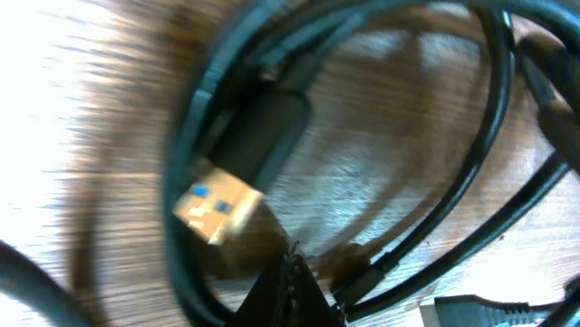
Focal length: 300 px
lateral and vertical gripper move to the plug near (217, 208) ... Left 1.5 centimeters and up 3.5 centimeters.
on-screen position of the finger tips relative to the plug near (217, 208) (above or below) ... Below.
